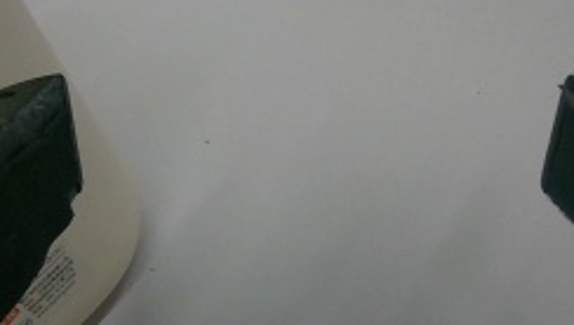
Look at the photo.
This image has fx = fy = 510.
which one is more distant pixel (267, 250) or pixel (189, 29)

pixel (189, 29)

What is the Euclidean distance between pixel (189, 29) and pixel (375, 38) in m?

0.097 m

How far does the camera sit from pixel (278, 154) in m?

0.188 m

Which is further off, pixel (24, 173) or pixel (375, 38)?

pixel (375, 38)

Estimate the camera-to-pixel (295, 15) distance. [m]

0.243 m

